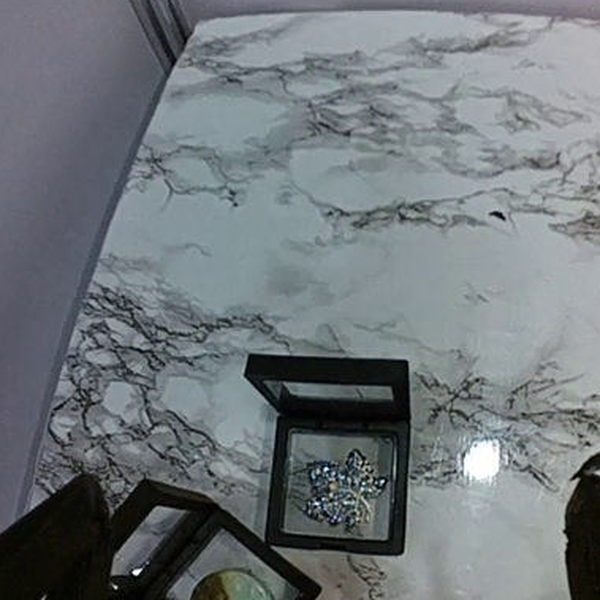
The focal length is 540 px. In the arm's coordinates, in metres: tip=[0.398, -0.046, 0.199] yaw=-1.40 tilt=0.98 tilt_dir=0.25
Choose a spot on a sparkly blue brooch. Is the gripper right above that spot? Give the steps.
Sparkly blue brooch: pixel (345, 489)
Going straight down, the gripper lands at: (381, 523)
Error right in the image ≈ -0.017 m
Error up in the image ≈ 0.017 m
Image right, in the arm's axes = (cos(yaw), sin(yaw)) = (cos(-1.40), sin(-1.40)) = (0.170, -0.985)
Image up, in the arm's axes = (-sin(yaw), cos(yaw)) = (0.985, 0.170)
Move = error right × image right + error up × image up = -0.017 × (0.170, -0.985) + 0.017 × (0.985, 0.170) = (0.014, 0.020) m
New position = tip + move = (0.398, -0.046) + (0.014, 0.020) = (0.412, -0.026) m
Distance to move = √(0.014² + 0.020²) = 0.024 m
Lined up (within 0.02 m)? 0.024 ≥ 0.02, so no
